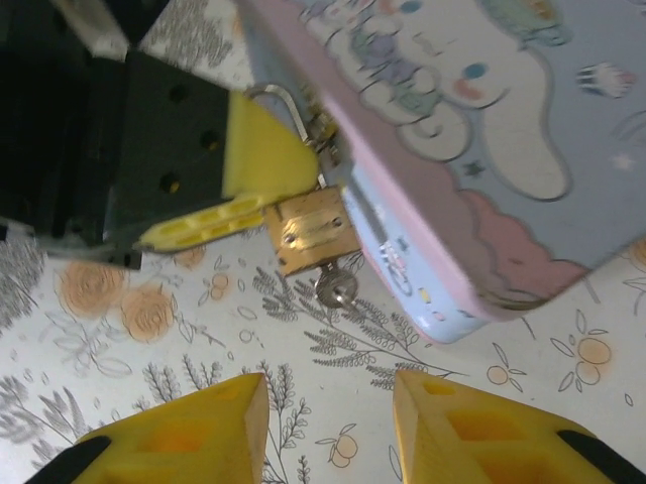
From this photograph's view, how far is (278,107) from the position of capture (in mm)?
171

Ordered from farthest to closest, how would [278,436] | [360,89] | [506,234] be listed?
[278,436], [360,89], [506,234]

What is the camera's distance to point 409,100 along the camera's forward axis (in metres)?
0.119

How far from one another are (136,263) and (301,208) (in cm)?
8.5

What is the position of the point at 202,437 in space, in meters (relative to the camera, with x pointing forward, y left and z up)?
(0.071, 0.022, -0.036)

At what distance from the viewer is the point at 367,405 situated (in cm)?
17.6

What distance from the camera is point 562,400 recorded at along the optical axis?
0.542 ft

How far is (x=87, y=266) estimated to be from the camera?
0.726 feet

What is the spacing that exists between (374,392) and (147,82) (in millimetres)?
152

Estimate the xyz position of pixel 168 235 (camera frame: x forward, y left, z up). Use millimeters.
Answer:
(130, 52, 2)

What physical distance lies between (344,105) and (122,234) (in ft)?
0.251

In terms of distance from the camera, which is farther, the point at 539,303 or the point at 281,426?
the point at 281,426

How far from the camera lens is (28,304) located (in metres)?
0.220

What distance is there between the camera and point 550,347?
6.78 inches

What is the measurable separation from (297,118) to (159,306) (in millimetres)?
125

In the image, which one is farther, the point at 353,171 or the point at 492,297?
the point at 353,171

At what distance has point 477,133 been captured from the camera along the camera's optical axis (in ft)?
0.368

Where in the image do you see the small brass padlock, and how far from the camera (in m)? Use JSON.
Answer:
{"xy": [311, 230], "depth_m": 0.137}

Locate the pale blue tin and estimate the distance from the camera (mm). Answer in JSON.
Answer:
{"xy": [485, 151], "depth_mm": 109}

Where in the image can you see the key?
(335, 287)
